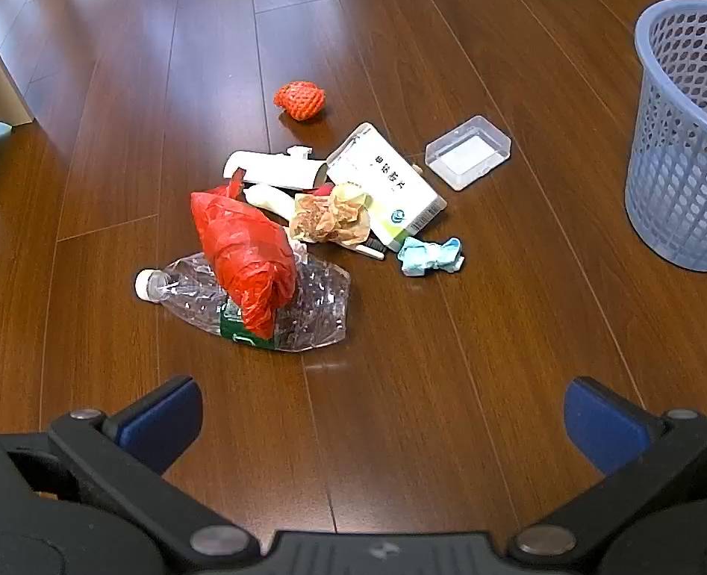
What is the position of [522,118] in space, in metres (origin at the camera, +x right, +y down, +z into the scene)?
(0.207, -0.209, 0.633)

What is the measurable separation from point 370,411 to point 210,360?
15.9 centimetres

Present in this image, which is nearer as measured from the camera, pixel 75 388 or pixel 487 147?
pixel 75 388

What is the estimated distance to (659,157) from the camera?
1.345ft

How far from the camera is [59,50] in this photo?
33.89 inches

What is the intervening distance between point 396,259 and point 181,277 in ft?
0.715

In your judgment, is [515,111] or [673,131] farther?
[515,111]

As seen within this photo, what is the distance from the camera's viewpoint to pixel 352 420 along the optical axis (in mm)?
458

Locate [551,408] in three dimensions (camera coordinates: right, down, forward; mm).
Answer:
(167, 105, 440)

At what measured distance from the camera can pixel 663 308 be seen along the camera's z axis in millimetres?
472

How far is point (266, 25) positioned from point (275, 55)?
95 mm

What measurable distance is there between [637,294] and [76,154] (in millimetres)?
728

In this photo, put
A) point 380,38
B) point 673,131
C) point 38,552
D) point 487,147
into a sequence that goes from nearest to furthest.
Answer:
point 38,552
point 673,131
point 487,147
point 380,38

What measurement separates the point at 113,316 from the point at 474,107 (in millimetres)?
492

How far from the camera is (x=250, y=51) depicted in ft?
2.509

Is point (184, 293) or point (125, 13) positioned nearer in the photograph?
point (184, 293)

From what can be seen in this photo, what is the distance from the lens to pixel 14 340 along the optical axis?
542mm

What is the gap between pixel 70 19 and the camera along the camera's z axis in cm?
92.3

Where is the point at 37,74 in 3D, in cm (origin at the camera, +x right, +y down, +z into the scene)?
(-58.7, -37.6, 82.9)

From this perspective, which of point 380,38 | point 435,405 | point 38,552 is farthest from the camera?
point 380,38

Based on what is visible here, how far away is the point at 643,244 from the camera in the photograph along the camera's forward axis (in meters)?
0.514

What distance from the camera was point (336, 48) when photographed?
74.7 centimetres

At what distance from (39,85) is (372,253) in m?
0.712
